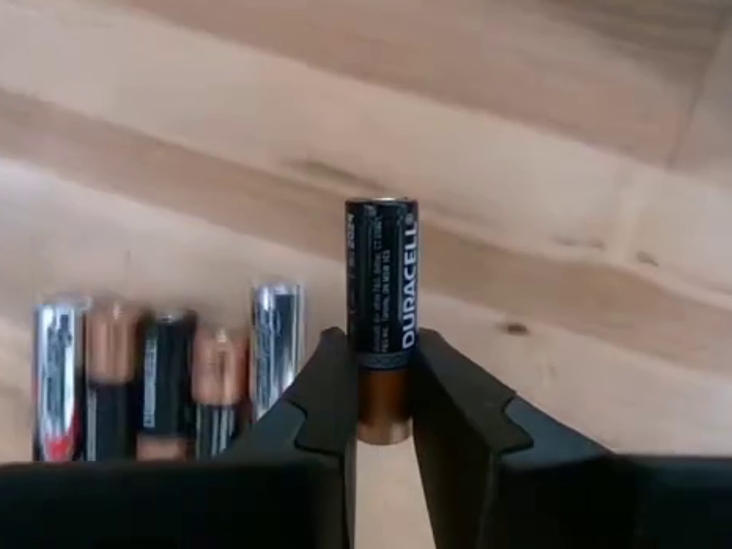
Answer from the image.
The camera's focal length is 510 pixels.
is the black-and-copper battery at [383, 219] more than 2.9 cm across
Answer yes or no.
no
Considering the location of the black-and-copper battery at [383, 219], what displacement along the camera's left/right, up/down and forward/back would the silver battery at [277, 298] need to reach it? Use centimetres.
2.3 to the right / 1.6 up / 2.8 back
